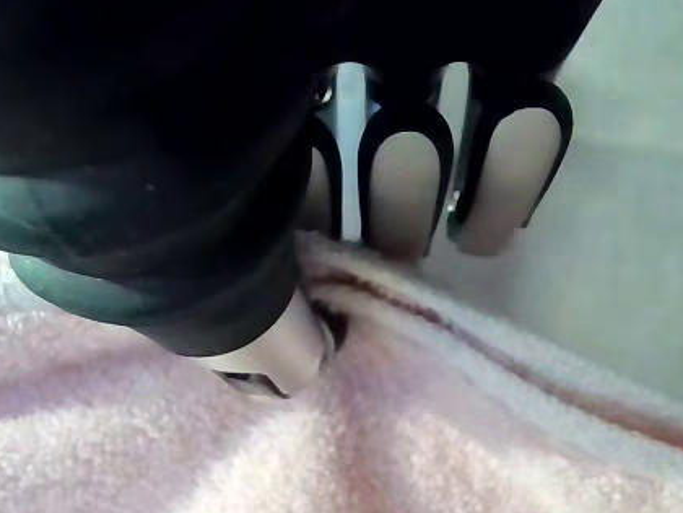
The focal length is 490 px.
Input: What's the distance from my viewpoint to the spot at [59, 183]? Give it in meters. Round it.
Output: 0.05 m
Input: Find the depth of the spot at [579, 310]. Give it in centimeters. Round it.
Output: 14 cm
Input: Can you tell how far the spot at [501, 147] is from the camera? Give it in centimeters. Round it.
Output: 8 cm
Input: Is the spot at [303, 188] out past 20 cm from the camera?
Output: No
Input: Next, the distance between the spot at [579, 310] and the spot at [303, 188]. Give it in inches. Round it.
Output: 4 in
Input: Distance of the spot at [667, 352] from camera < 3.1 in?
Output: No
